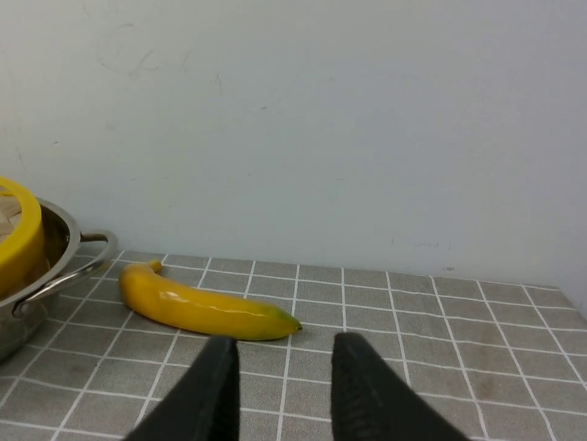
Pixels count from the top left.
Farther one, the spot at column 195, row 89 or the spot at column 457, row 409?

spot at column 195, row 89

Farther one, the spot at column 18, row 264 or the spot at column 207, row 52?

spot at column 207, row 52

Estimate how far from the lens the spot at column 279, row 124 is. Use cm. Just the number.

55.7

Tell me the distance from the camera to the spot at column 350, row 85. Use cm. Just the number.

54.1

From this vantage point, how far off is the spot at column 519, row 209, in cm? Just the number.

58.6

If you stretched a string from the spot at column 279, row 124 straight to the spot at column 195, row 89, how long would it be, in cm? Just the number.

8.9

